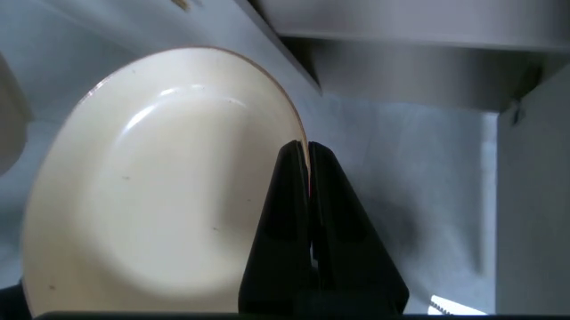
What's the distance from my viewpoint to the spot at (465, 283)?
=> Around 67.1 centimeters.
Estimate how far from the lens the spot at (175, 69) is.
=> Roughly 16.5 centimeters from the viewpoint.
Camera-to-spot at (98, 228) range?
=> 16.4 centimeters.
